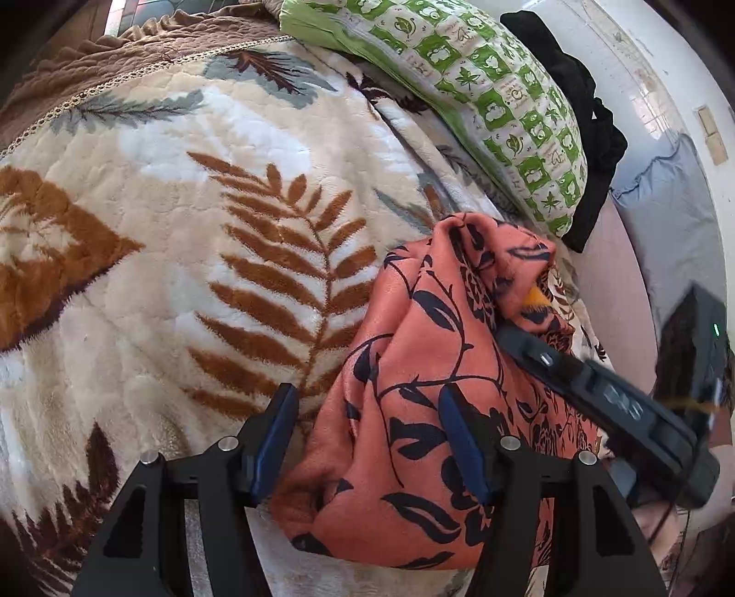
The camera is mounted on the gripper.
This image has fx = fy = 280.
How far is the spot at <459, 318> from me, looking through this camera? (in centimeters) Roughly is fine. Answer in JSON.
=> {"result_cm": 13}
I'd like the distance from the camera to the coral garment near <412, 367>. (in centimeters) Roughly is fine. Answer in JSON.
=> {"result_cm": 12}
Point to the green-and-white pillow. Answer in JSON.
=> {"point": [481, 106]}
